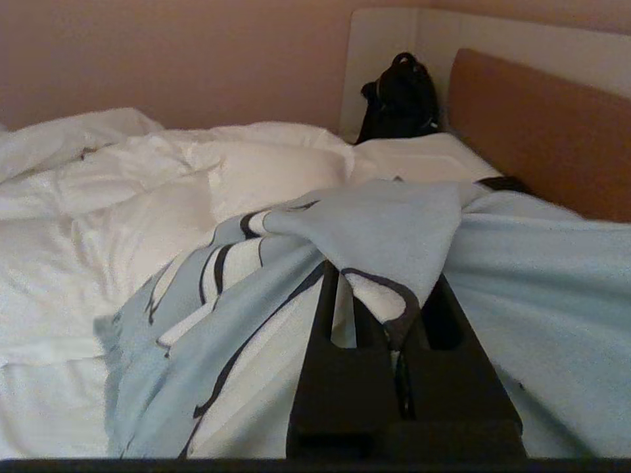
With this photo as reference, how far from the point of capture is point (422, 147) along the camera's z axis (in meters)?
1.526

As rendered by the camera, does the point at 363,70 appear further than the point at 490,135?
Yes

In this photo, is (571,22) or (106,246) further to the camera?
(571,22)

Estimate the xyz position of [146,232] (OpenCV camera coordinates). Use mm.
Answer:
(-351, -7, 921)

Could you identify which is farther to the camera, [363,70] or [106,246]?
[363,70]

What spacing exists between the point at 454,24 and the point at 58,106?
1752mm

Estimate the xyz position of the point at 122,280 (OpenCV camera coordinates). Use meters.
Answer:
(-0.374, 0.087, 0.863)

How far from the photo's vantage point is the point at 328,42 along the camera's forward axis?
6.645ft

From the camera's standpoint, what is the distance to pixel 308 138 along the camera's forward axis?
5.195ft

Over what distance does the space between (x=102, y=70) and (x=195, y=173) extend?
120.5 cm

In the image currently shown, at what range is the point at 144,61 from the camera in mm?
1964

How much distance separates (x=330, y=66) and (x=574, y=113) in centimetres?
134.3

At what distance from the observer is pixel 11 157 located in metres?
1.226

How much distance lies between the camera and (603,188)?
887mm

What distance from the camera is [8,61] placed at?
1901 mm

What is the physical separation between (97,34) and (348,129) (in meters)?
1.190

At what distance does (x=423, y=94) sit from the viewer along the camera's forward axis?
170.1 centimetres

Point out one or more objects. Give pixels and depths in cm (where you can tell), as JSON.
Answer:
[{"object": "brown headboard", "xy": [582, 152], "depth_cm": 94.7}, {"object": "penguin pillow", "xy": [384, 230]}]
